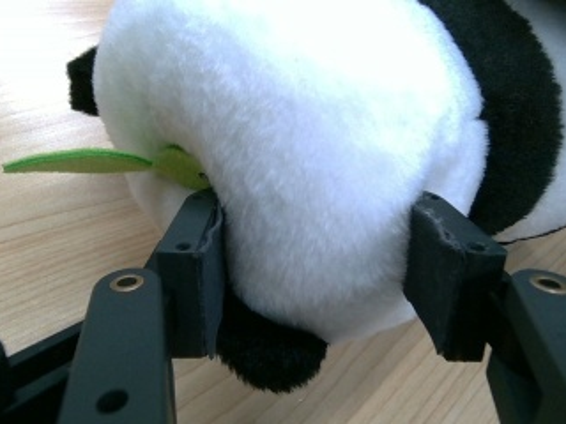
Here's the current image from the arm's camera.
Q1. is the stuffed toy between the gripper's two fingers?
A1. yes, it is

Q2. Depth check: is pixel column 540, row 209 in front of pixel column 275, row 29 from the camera's point of view? (Y/N)
A2. N.

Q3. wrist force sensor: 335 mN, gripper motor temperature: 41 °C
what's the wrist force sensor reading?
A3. the wrist force sensor reads 335 mN.

Q4. Which of pixel column 183, row 195 or the panda at column 296, row 151 is the shorter distance from the camera?
A4. The panda at column 296, row 151.

Q5. I want to know how far pixel column 411, row 368 is from pixel column 218, row 29. No need to be exact. Write numbers in words.
A5. Fifteen centimetres.

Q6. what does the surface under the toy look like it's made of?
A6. it looks like light-coloured wood.

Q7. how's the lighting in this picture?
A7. bright, a bit washed out at the top

